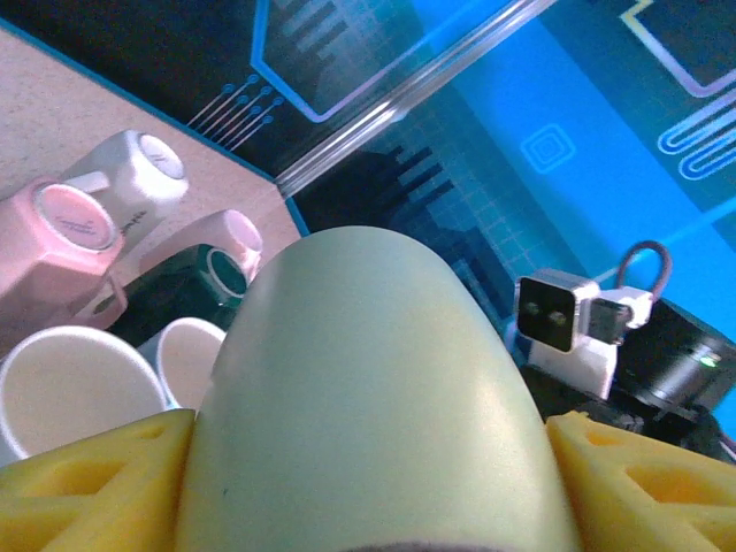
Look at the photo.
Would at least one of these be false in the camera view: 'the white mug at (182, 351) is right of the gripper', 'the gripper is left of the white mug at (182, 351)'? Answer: Yes
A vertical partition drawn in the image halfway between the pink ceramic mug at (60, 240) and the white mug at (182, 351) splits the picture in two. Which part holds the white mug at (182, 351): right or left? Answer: Right
